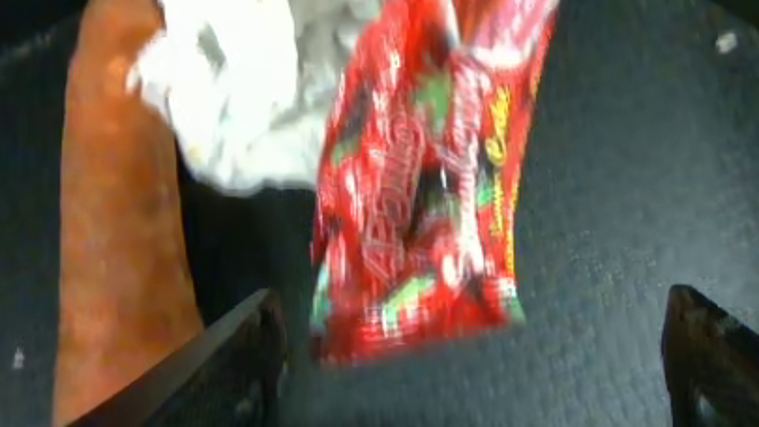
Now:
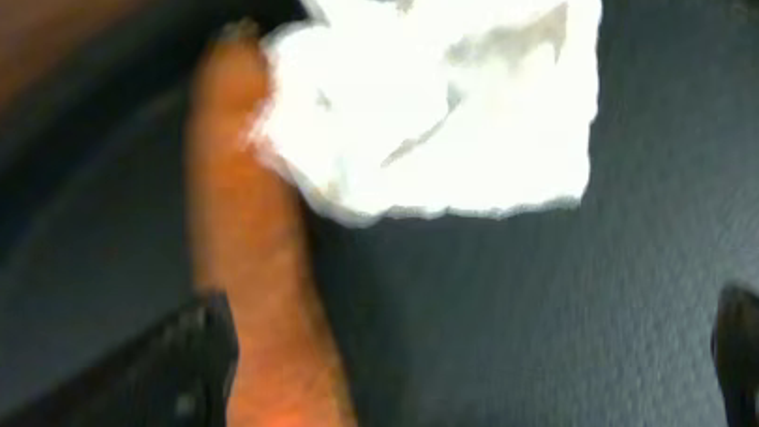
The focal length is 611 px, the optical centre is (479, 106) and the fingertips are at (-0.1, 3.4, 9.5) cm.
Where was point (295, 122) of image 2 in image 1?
[182, 73]
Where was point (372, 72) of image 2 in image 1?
[270, 25]
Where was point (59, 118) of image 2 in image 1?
out of view
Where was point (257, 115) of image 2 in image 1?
[144, 60]
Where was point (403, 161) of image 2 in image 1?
[296, 127]
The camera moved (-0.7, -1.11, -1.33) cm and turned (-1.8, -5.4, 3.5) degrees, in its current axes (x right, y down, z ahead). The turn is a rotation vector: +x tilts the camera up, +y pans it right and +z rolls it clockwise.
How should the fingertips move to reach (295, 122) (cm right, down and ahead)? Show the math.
Match in image 1: (182, 73)
Lens distortion: small
Without the rotation = (182, 73) rotated by (1.8, 5.4, -3.5) degrees = (248, 71)
Parallax in y = 71 - 122 = -51 px
Pixels from centre = 71 - 106 = -35 px
Depth = (focal length * move down - pixels from centre * move ahead) / parallax = (611 * (-1.11) - (-35) * (-1.33)) / (-51) = (-678.21 - 46.55) / (-51) = -724.76 / (-51) = 14.2 cm
Right of the camera = (x - centre x) * depth / focal length = (295 - 479) * 14.2 / 611 = -4.3 cm
Down from the camera = (y - centre y) * depth / focal length = (122 - 106) * 14.2 / 611 = 0.4 cm
Offset = (right, down, depth) - fingertips = (-4.3, 0.4, 14.2) - (-0.1, 3.4, 9.5) = (-4.2, -3.0, 4.7) cm
Between the fingers? no
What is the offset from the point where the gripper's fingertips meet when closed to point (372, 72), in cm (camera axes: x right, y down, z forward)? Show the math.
Match in image 1: (270, 25)
Lens distortion: small
Without the rotation = (270, 25) rotated by (1.8, 5.4, -3.5) degrees = (327, 19)
Parallax in y = 19 - 72 = -53 px
Pixels from centre = 19 - 106 = -87 px
Depth = (focal length * move down - pixels from centre * move ahead) / parallax = (611 * (-1.11) - (-87) * (-1.33)) / (-53) = (-678.21 - 115.71) / (-53) = -793.92 / (-53) = 15.0 cm
Right of the camera = (x - centre x) * depth / focal length = (372 - 479) * 15.0 / 611 = -2.6 cm
Down from the camera = (y - centre y) * depth / focal length = (72 - 106) * 15.0 / 611 = -0.8 cm
Offset = (right, down, depth) - fingertips = (-2.6, -0.8, 15.0) - (-0.1, 3.4, 9.5) = (-2.5, -4.2, 5.5) cm
Between the fingers? no
